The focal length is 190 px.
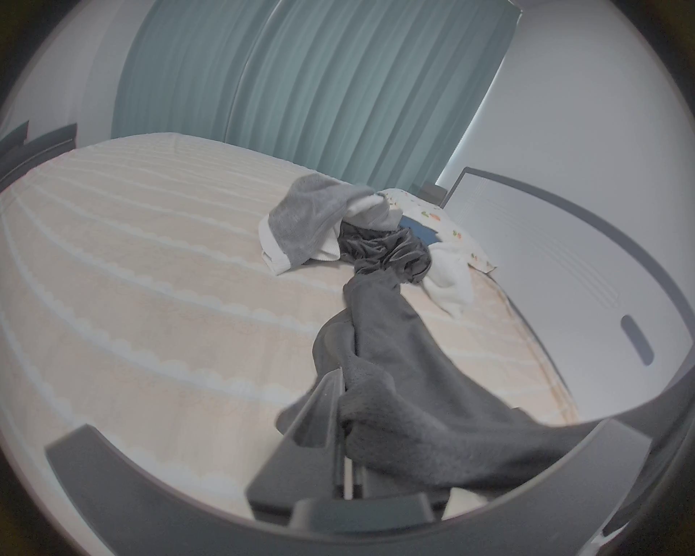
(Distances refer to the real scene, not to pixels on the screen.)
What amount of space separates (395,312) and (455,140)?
5.426 feet

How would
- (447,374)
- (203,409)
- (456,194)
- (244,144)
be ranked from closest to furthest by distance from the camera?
(203,409) → (447,374) → (456,194) → (244,144)

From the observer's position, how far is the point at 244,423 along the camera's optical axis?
107mm

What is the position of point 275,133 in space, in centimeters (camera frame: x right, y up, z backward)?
(-52.8, 107.4, -113.3)

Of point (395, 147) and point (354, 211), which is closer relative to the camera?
point (354, 211)

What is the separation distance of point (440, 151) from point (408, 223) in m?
1.366

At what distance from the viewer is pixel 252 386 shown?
5.17 inches

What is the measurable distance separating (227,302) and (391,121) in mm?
1550

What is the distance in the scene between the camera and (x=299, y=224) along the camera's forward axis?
261 mm

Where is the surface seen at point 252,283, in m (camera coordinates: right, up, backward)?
(-0.113, -0.007, -0.213)

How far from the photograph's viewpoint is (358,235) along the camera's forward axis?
332 mm

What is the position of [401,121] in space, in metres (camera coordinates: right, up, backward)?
(0.411, 1.156, -1.111)

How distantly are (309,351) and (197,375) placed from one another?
0.104 metres

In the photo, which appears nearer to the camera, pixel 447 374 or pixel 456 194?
pixel 447 374

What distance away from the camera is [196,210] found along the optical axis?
0.879 feet

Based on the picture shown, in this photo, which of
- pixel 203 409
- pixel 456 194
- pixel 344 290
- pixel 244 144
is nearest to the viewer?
pixel 203 409

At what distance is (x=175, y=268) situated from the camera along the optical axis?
0.173m

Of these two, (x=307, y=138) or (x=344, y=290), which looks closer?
(x=344, y=290)

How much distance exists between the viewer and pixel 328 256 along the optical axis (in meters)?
0.290

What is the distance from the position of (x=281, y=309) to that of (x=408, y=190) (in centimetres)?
161.0

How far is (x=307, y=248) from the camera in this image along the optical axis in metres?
0.260

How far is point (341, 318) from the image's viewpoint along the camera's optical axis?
0.214 metres
